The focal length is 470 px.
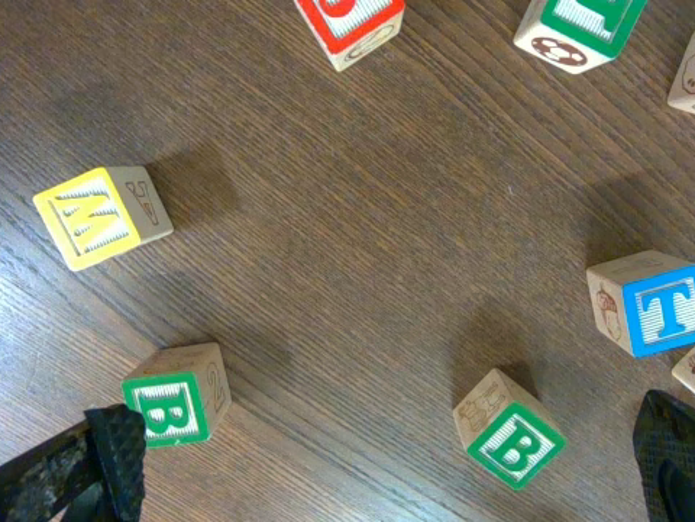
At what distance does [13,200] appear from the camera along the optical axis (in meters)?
0.207

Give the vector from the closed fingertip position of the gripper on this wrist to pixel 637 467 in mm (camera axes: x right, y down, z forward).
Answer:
(50, 5, -11)

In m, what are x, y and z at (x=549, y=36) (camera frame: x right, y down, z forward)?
(0.070, -0.078, 0.159)

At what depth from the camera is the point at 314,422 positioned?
220 mm

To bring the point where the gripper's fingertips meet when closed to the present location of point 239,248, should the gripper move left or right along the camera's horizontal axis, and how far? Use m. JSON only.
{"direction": "left", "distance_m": 0.051}

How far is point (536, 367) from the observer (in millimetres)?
209

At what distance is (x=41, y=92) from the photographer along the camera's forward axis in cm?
19.7

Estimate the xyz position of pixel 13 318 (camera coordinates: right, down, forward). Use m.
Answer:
(-0.149, 0.026, 0.217)

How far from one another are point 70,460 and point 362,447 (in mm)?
166

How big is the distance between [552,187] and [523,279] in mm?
41

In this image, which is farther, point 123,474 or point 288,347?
point 288,347

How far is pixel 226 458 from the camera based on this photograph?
22.6 cm

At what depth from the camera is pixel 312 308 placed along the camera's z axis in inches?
8.24

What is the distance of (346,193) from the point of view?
0.651 ft

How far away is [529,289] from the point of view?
0.663ft

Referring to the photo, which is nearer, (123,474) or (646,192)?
(123,474)

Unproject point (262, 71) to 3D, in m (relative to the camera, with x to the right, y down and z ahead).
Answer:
(-0.034, -0.076, 0.191)

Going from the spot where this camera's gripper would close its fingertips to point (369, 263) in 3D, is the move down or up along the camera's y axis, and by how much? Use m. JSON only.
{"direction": "up", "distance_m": 0.033}

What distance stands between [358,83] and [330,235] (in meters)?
0.063

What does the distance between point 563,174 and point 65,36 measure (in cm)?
20.9

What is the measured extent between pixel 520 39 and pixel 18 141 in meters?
0.207

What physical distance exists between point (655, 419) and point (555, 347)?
13.3 centimetres

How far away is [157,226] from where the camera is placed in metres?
0.190

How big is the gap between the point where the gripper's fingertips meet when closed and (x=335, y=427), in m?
0.133

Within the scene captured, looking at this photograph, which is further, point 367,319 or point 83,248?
point 367,319

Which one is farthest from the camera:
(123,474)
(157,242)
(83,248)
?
(157,242)

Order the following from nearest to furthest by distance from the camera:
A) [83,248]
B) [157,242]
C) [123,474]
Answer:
1. [123,474]
2. [83,248]
3. [157,242]
